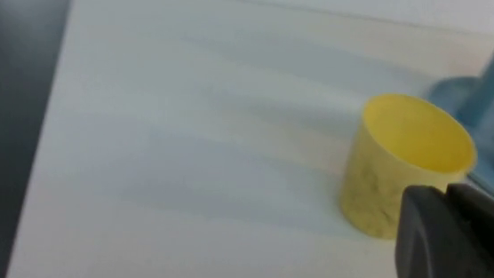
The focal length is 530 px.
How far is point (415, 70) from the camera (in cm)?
62.2
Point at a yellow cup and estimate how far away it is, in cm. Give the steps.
Position in the image: (409, 143)
Opposite edges: (340, 204), (446, 112)
Apparent span = sqrt((446 - 340)^2 + (204 - 112)^2) = 140 px
Physical span: about 10.6 cm
Distance from the camera = focal length * physical span / apparent span = 530 * 10.6 / 140 = 40.1 cm
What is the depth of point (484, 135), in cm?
54.7
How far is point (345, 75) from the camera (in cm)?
58.2
